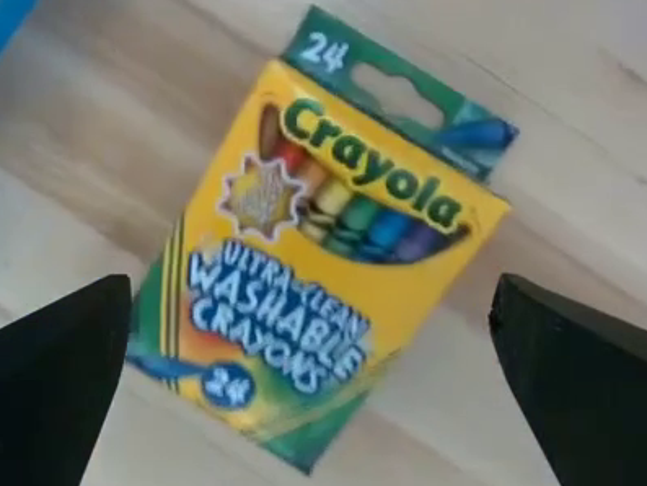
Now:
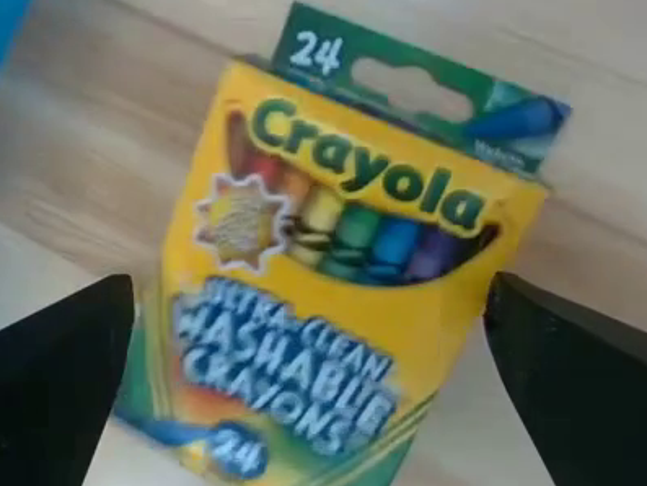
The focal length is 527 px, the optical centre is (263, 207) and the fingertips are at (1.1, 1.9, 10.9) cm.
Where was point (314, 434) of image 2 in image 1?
[297, 376]
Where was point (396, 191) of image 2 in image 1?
[395, 190]
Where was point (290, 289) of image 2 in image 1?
[295, 257]
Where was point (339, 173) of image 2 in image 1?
[352, 169]
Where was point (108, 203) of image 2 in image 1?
[106, 155]
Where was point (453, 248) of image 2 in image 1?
[432, 240]
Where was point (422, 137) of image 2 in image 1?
[418, 147]
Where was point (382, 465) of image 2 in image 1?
[345, 406]
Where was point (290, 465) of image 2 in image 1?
[272, 400]
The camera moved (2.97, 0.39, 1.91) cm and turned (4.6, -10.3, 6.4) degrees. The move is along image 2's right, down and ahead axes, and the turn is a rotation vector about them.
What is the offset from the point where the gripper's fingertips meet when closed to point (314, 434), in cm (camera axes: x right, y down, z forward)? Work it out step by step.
In image 1: (297, 376)
Lens distortion: small
Without the rotation = (297, 376) rotated by (-4.6, 10.3, -6.4) degrees = (419, 420)
Disparity in x = 419 - 314 = 105 px
Pixels from centre = 419 - 263 = 156 px
Depth = (focal length · move right - pixels from centre · move ahead) / disparity = (527 · 2.97 - 156 · 1.91) / 105 = (1565.19 - 297.96) / 105 = 1267.23 / 105 = 12.1 cm
Right of the camera = (x - centre x) · depth / focal length = (314 - 263) · 12.1 / 527 = 1.2 cm
Down from the camera = (y - centre y) · depth / focal length = (434 - 207) · 12.1 / 527 = 5.2 cm
From the fingertips = (right, down, depth) - fingertips = (1.2, 5.2, 12.1) - (1.1, 1.9, 10.9) = (0.1, 3.3, 1.2) cm
Between the fingers? no
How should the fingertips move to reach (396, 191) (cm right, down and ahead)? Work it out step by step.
In image 1: (395, 190)
Lens distortion: small
Without the rotation = (395, 190) rotated by (-4.6, 10.3, -6.4) degrees = (501, 212)
Disparity in x = 501 - 396 = 105 px
Pixels from centre = 501 - 263 = 238 px
Depth = (focal length · move right - pixels from centre · move ahead) / disparity = (527 · 2.97 - 238 · 1.91) / 105 = (1565.19 - 454.58) / 105 = 1110.61 / 105 = 10.6 cm
Right of the camera = (x - centre x) · depth / focal length = (396 - 263) · 10.6 / 527 = 2.7 cm
Down from the camera = (y - centre y) · depth / focal length = (191 - 207) · 10.6 / 527 = -0.3 cm
From the fingertips = (right, down, depth) - fingertips = (2.7, -0.3, 10.6) - (1.1, 1.9, 10.9) = (1.6, -2.2, -0.3) cm
Between the fingers? no
